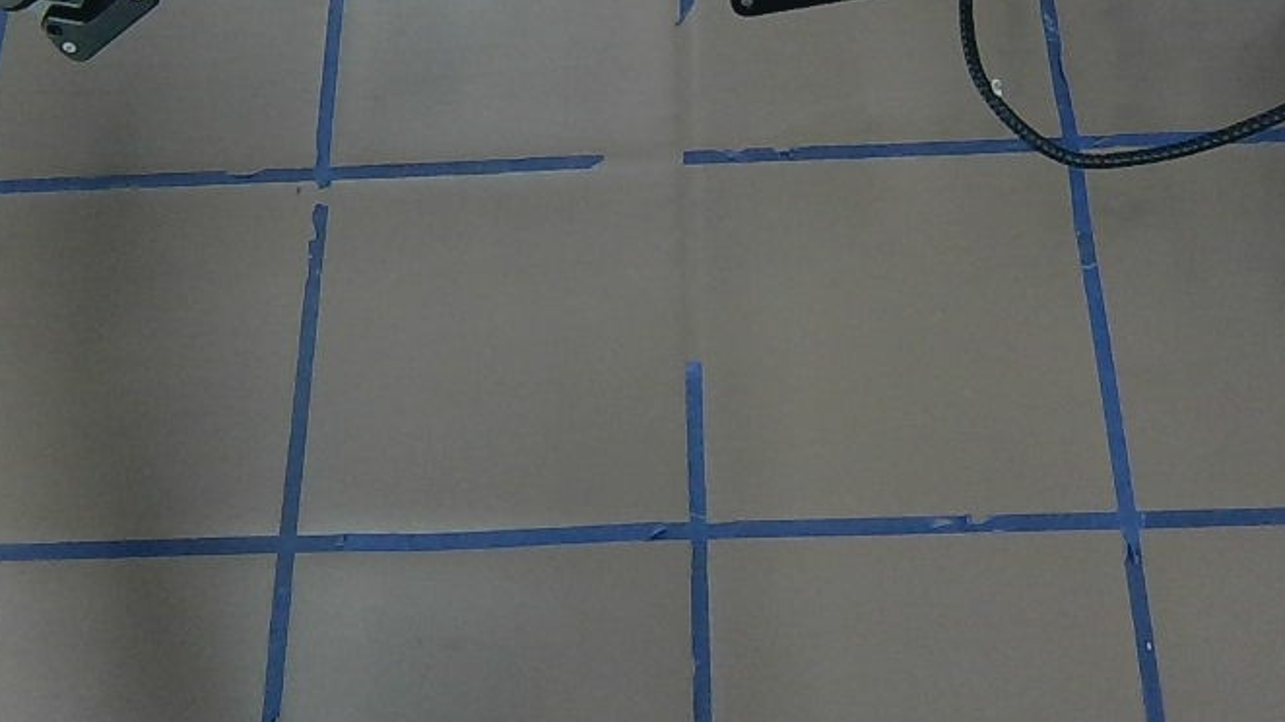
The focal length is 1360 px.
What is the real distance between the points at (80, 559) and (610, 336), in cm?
33.8
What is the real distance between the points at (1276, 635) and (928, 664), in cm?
19.1
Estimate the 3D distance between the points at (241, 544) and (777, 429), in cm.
32.2
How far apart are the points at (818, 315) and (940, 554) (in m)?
0.157
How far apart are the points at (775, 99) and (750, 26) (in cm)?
5.7
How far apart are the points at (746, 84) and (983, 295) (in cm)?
20.7
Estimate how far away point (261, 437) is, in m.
0.824
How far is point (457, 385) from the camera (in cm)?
83.0
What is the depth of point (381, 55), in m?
0.931
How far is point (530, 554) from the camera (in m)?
0.781
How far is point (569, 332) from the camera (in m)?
0.838
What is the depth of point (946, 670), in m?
0.746
